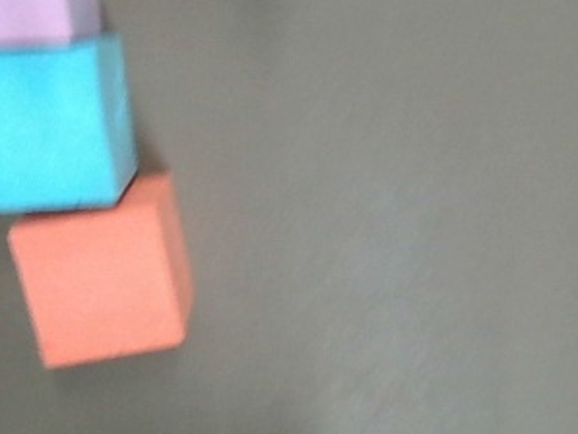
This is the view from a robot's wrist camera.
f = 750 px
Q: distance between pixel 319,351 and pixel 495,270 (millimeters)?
~101 millimetres
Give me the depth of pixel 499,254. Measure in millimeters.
About 381 millimetres from the camera.
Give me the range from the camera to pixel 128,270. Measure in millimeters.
The depth is 318 millimetres.
